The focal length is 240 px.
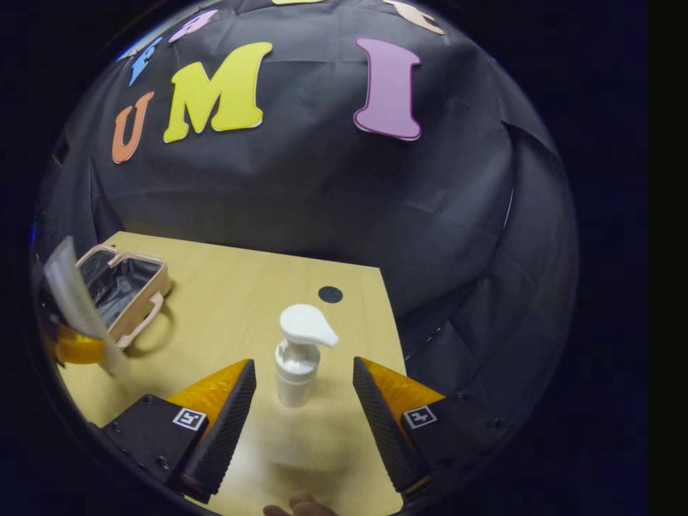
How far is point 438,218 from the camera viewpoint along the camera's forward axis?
58.5 cm

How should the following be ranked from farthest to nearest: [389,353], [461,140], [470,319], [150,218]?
[470,319]
[150,218]
[461,140]
[389,353]

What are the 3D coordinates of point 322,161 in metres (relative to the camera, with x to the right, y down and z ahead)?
(-0.045, -0.266, 0.497)

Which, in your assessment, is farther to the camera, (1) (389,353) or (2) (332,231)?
(2) (332,231)

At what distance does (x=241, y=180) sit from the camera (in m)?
0.515

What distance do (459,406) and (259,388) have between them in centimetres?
31.1

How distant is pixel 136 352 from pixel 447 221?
82.4 centimetres

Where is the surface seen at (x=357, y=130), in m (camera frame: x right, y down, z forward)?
(0.045, -0.345, 0.454)

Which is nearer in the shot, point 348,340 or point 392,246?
point 348,340

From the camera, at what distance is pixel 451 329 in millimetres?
784

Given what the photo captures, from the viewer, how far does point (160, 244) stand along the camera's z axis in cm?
57.4

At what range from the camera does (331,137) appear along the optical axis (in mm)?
462

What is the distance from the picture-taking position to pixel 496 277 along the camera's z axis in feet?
2.085

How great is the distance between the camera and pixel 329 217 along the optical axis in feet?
1.906

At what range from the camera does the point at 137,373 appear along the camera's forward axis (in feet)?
0.671

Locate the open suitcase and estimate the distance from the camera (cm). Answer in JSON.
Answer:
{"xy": [128, 290], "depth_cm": 32.8}

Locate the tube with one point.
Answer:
(71, 294)

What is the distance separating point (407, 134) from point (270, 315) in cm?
56.9

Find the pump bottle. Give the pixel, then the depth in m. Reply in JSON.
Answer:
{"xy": [299, 355], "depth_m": 0.183}

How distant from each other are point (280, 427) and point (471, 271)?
0.732 m
